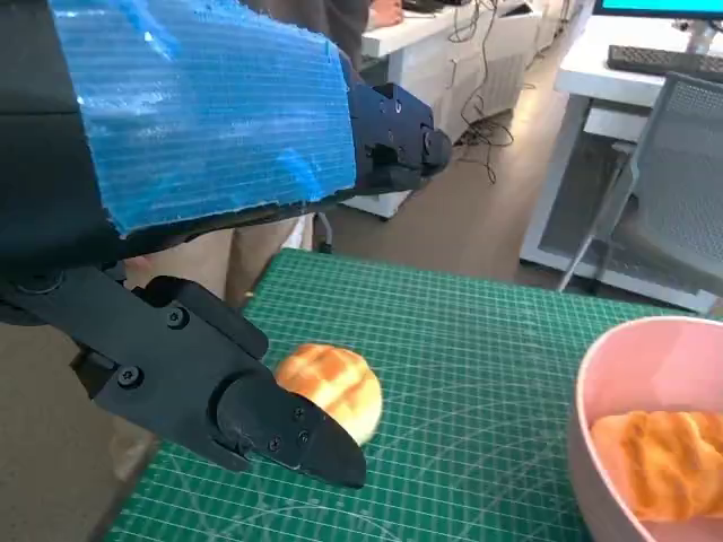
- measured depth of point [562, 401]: 34 centimeters.
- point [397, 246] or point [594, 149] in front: Point [594, 149].
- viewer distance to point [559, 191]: 156 centimeters.
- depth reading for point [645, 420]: 25 centimeters.
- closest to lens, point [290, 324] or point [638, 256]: Point [290, 324].
